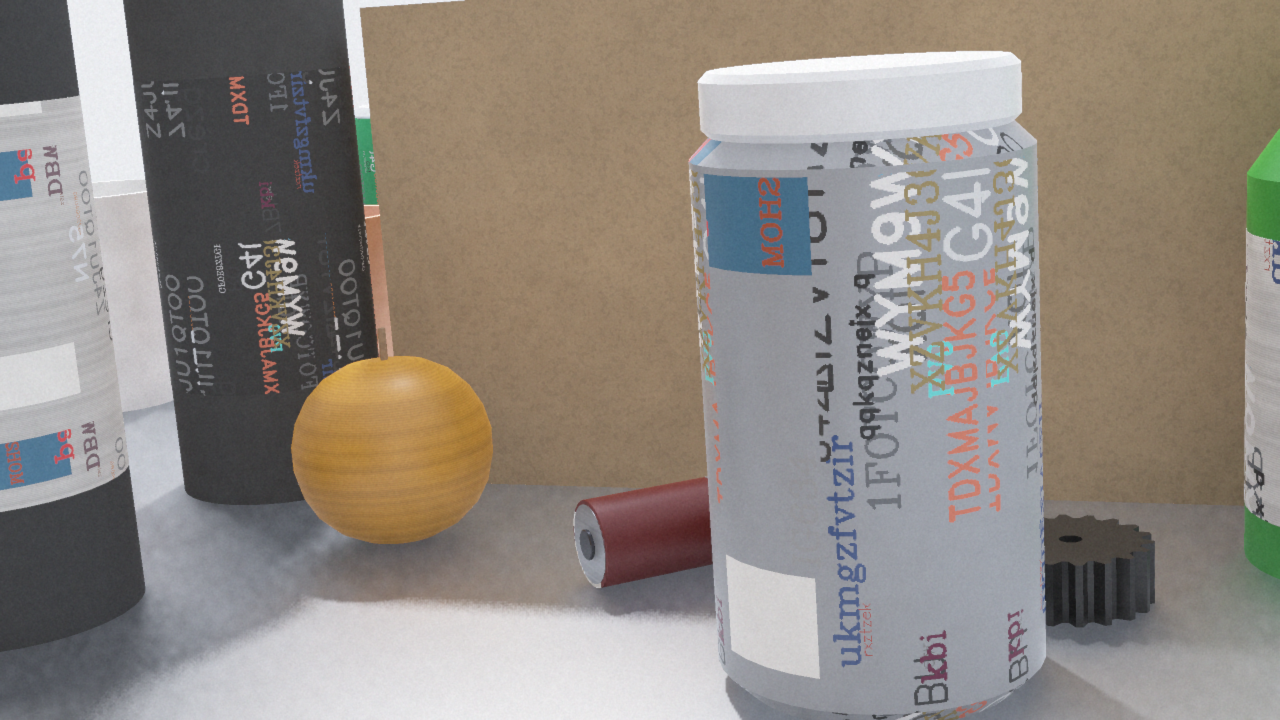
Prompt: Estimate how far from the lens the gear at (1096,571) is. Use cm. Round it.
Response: 44

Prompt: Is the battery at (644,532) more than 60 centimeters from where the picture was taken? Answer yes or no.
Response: no

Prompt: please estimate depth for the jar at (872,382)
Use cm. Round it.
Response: 36

